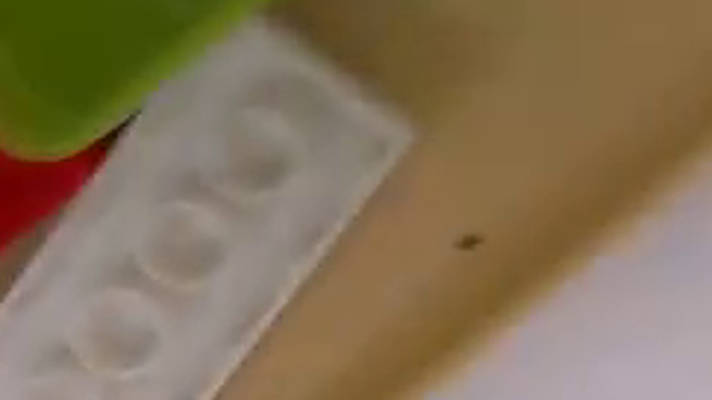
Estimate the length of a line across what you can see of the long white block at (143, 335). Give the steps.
Physical size ≈ 3.2 cm
Edge pixels: (35, 253), (217, 392)
Apparent size = sqrt((217 - 35)^2 + (392 - 253)^2) = 229 px
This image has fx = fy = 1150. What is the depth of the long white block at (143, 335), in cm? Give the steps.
Distance = focal length * physical size / apparent size = 1150 * 3.2 / 229 = 16.1 cm
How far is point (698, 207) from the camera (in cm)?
17.4
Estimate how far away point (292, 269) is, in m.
0.161
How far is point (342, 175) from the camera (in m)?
0.159
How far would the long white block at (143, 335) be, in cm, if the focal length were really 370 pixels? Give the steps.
Distance = focal length * physical size / apparent size = 370 * 3.2 / 229 = 5.2 cm
